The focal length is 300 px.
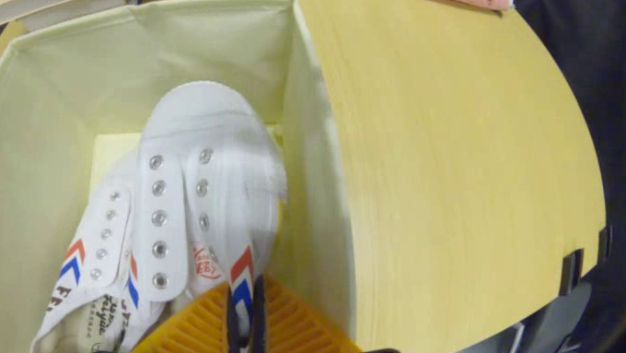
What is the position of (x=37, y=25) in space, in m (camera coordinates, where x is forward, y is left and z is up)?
(0.170, 0.288, 0.192)

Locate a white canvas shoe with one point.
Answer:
[213, 191]

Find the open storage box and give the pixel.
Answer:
(18,127)

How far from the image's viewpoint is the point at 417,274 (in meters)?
0.193

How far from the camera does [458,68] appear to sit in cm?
25.8

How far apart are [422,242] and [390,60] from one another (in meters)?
0.179

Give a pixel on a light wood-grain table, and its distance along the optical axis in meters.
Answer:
(451,173), 0.220 meters

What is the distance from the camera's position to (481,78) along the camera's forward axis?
0.259 metres

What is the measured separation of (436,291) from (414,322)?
0.030 meters

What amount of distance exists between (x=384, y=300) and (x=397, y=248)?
0.043 meters

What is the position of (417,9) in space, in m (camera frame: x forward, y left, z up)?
(0.286, -0.140, 0.221)

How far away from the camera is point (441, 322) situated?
0.184 m

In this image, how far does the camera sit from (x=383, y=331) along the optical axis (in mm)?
177

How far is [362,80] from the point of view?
0.767ft

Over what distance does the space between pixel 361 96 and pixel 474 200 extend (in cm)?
13.4

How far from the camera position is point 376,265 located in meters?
0.190

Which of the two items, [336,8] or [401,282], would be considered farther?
[336,8]

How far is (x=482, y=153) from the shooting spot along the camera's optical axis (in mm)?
230
